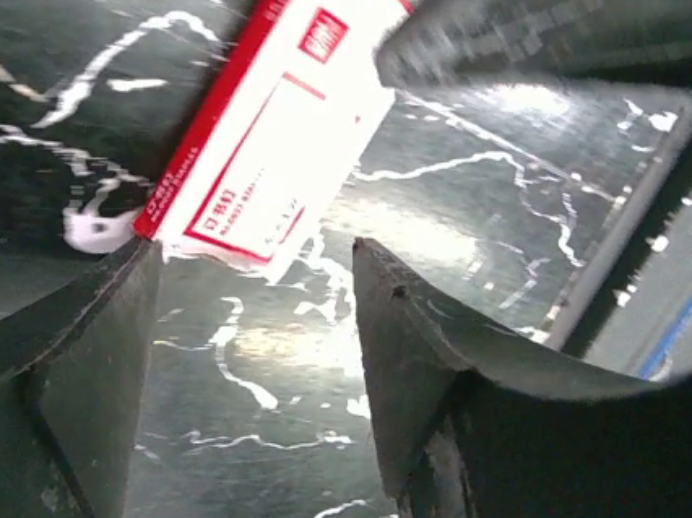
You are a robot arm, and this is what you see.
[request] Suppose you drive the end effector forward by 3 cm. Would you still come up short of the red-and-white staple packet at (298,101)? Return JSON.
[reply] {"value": false}
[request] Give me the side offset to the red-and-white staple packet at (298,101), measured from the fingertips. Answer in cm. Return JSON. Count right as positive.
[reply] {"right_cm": 1}
